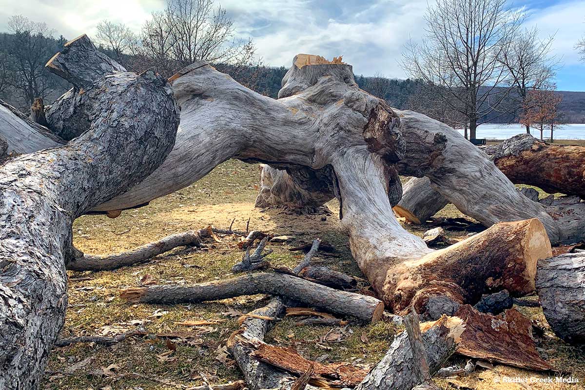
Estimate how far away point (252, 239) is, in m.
5.711
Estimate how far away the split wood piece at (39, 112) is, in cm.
404.7
